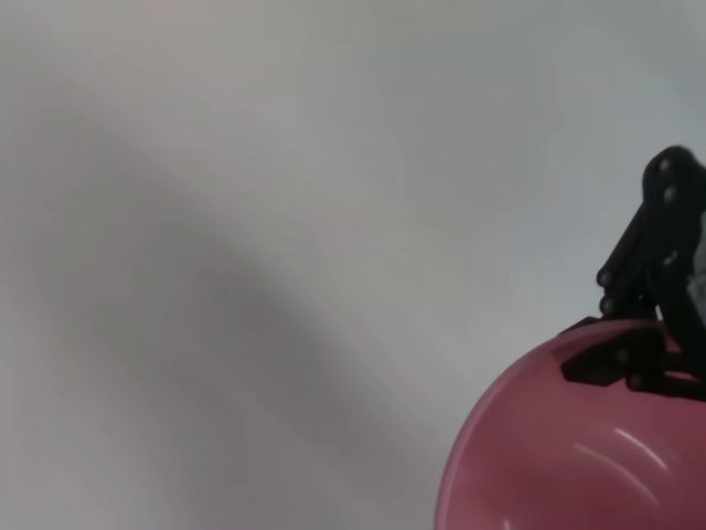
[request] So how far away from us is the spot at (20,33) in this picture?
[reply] It's roughly 13.6 in from the lens.
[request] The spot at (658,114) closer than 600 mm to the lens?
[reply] yep
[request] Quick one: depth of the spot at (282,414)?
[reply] The spot at (282,414) sits about 14.4 in away.
